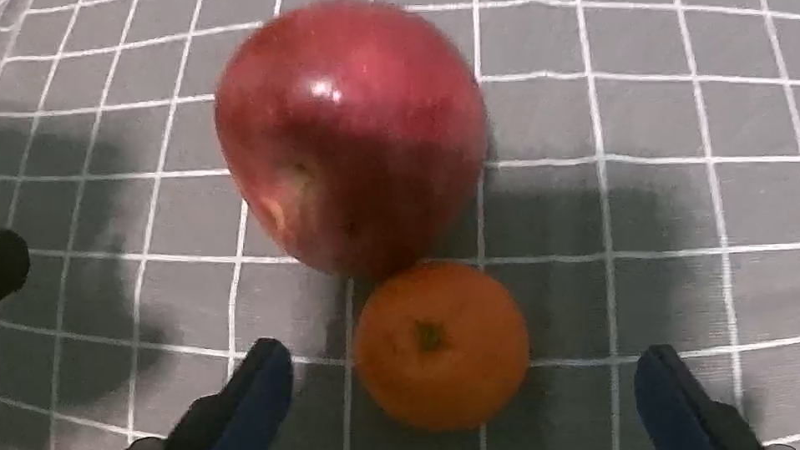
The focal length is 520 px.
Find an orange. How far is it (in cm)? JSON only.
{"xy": [442, 336], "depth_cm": 11.2}
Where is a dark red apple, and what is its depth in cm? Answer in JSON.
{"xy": [349, 110], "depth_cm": 10.4}
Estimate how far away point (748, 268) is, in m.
0.148
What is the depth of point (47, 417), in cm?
13.9
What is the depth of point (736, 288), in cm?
14.6
